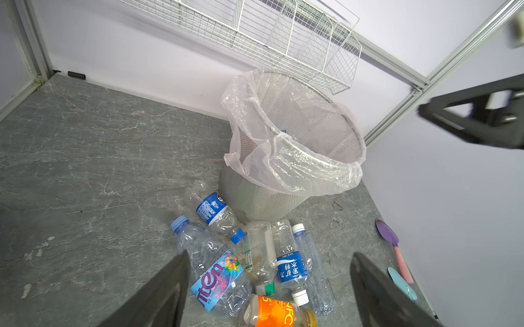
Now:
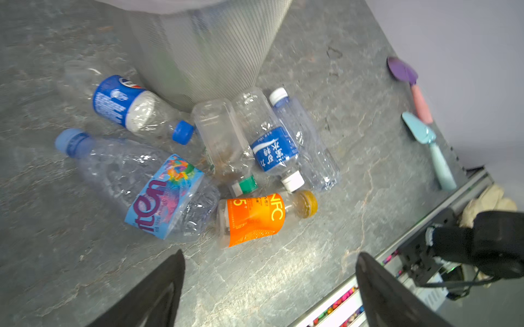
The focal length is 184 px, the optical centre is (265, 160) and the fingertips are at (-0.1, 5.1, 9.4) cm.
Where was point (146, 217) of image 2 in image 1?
[206, 289]
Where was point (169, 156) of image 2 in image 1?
[227, 249]
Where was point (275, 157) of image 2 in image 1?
[292, 272]
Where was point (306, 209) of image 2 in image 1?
[308, 326]
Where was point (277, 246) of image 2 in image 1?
out of view
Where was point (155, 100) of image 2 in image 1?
[230, 212]
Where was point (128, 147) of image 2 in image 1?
[207, 236]
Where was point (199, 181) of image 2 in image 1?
[241, 274]
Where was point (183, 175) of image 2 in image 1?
[234, 266]
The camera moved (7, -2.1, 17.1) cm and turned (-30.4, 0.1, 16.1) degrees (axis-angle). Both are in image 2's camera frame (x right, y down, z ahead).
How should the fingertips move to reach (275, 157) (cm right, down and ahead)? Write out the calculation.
Match in image 1: (292, 272)
Lens distortion: small
Corrected for the turn = (292, 272) rotated by (30.4, -0.1, -16.1) degrees = (301, 154)
Disparity in x = 301 - 275 = 26 px
Pixels from centre = 301 - 265 = 36 px
Depth = (focal length × move right - pixels from centre × move ahead) / disparity = (184 × 7 - 36 × 17.1) / 26 = (1288 - 615.6) / 26 = 672.4 / 26 = 25.9 cm
Right of the camera = (x - centre x) × depth / focal length = (275 - 265) × 25.9 / 184 = 1.4 cm
Down from the camera = (y - centre y) × depth / focal length = (157 - 160) × 25.9 / 184 = -0.4 cm
Offset = (right, down, depth) - fingertips = (1.4, -0.4, 25.9) - (-0.1, 5.1, 9.4) = (1.5, -5.5, 16.5) cm
Between the fingers? no
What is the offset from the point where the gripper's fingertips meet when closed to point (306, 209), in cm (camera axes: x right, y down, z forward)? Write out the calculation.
Match in image 1: (308, 326)
Lens distortion: small, but non-square pixels can throw off triangulation
Depth by eye ≈ 27.7 cm
Right of the camera ≈ 6.2 cm
Down from the camera ≈ 6.9 cm
Offset = (right, down, depth) - fingertips = (6.2, 6.9, 27.7) - (-0.1, 5.1, 9.4) = (6.3, 1.8, 18.3) cm
Between the fingers? no
